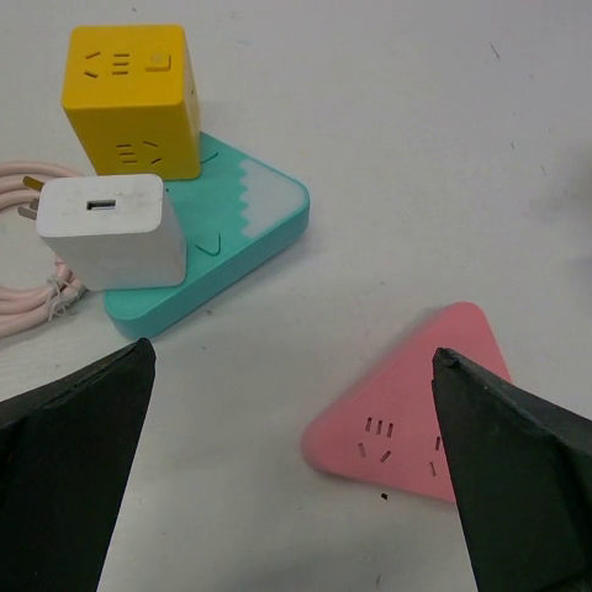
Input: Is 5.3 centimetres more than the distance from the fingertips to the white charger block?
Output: Nope
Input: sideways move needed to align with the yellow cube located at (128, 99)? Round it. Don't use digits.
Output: Nine centimetres to the left
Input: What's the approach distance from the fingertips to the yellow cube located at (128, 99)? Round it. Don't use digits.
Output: Fourteen centimetres
